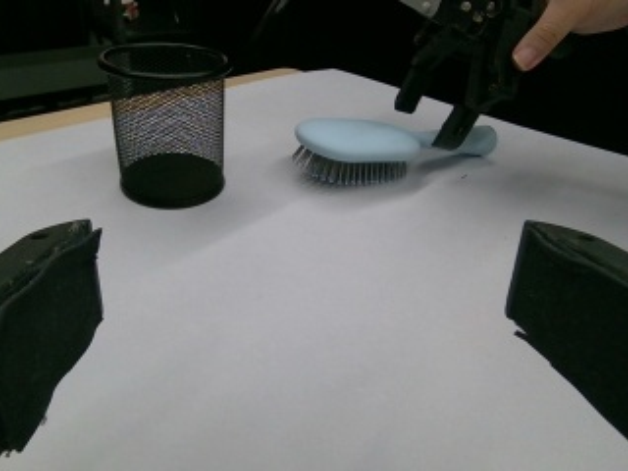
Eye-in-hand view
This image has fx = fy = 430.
[request] How far into the scene is the surface at (x=428, y=189), counting from the camera? (Unit: inches)
[reply] 15.5 inches
[request] Check if the surface at (x=375, y=432) is closer to camera than the brush at (x=356, y=142). Answer yes or no.
[reply] yes
[request] Judge whether the surface at (x=185, y=428) lies more than 10 inches away from the camera. Answer yes or no.
[reply] no
[request] distance camera the surface at (x=110, y=352)
(Unit: inches)
[reply] 8.0 inches
[request] Depth reading at the surface at (x=287, y=405)? (Unit: inches)
[reply] 7.7 inches
[request] The surface at (x=460, y=371) closer than 18 inches to the lens? Answer yes or no.
[reply] yes
[request] So how far away from us is the surface at (x=6, y=411) in this picture? (Unit: inches)
[reply] 2.3 inches
[request] So how far is the brush at (x=356, y=142) from the surface at (x=6, y=411)? (Unit: inches)
[reply] 12.8 inches
